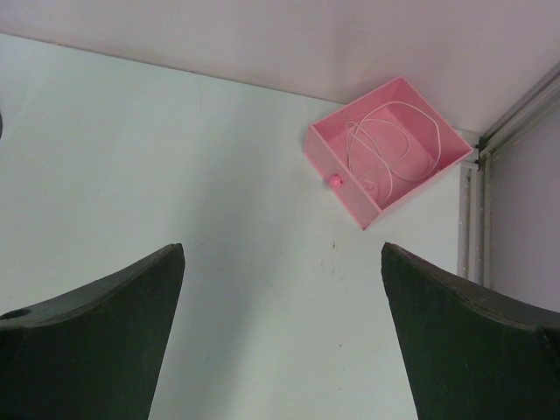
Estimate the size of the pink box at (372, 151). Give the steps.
Real span ≈ 18.1 cm
Endpoints: (328, 183), (433, 109)
Span in the image = √((433 - 328)² + (183 - 109)²) = 128 px
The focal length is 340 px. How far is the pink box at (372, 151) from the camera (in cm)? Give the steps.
Distance from the camera = focal length × real span / span in the image = 340 × 18.1 / 128 = 48.1 cm
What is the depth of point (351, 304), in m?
0.443
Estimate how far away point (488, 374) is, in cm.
7.2
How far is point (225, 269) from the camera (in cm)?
45.3
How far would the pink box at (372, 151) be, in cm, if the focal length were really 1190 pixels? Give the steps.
Distance from the camera = focal length × real span / span in the image = 1190 × 18.1 / 128 = 168.3 cm
